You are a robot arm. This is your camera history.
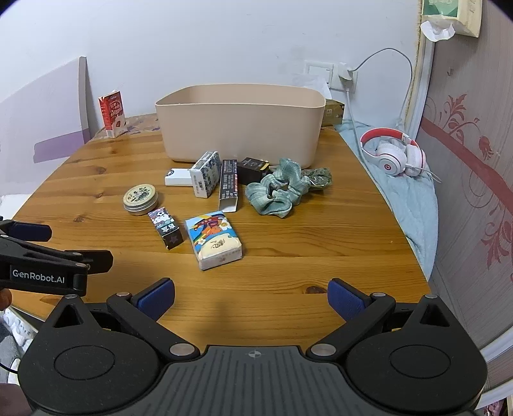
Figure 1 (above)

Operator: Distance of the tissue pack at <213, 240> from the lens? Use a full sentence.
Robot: The tissue pack at <213, 240> sits 25.0 centimetres from the camera.
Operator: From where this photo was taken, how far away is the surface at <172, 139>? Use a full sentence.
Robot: From the look of it, the surface at <172, 139> is 38.5 centimetres from the camera.
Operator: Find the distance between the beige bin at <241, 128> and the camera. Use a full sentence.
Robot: The camera's distance to the beige bin at <241, 128> comes out to 35.0 centimetres.
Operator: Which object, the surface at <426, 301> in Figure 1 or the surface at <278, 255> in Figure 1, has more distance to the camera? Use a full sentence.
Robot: Given the surface at <426, 301> in Figure 1 and the surface at <278, 255> in Figure 1, the farther one from the lens is the surface at <278, 255> in Figure 1.
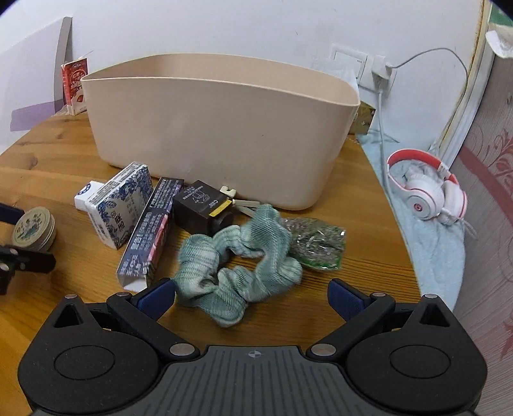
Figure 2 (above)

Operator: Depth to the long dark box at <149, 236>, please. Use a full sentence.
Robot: The estimated depth of the long dark box at <149, 236> from the camera is 16.4 centimetres.
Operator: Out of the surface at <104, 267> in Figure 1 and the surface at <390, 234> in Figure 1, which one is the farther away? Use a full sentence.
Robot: Seen from the camera, of the surface at <104, 267> in Figure 1 and the surface at <390, 234> in Figure 1 the further one is the surface at <390, 234> in Figure 1.
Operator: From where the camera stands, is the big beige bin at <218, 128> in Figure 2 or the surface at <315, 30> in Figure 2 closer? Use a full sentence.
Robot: Out of the big beige bin at <218, 128> in Figure 2 and the surface at <315, 30> in Figure 2, closest to the camera is the big beige bin at <218, 128> in Figure 2.
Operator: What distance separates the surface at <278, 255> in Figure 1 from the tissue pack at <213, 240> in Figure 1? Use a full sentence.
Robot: Measured point to point, the surface at <278, 255> in Figure 1 and the tissue pack at <213, 240> in Figure 1 are 7.2 centimetres apart.
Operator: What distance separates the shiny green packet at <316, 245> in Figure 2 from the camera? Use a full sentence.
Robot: The shiny green packet at <316, 245> in Figure 2 lies at roughly 17.3 centimetres from the camera.
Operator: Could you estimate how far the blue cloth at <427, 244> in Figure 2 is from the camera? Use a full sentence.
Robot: The distance from the camera to the blue cloth at <427, 244> in Figure 2 is 37.5 centimetres.
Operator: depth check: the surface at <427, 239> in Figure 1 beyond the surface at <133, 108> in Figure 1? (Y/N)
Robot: N.
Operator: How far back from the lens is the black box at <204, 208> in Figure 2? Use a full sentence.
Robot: Relative to the camera, the black box at <204, 208> in Figure 2 sits at a depth of 18.1 centimetres.
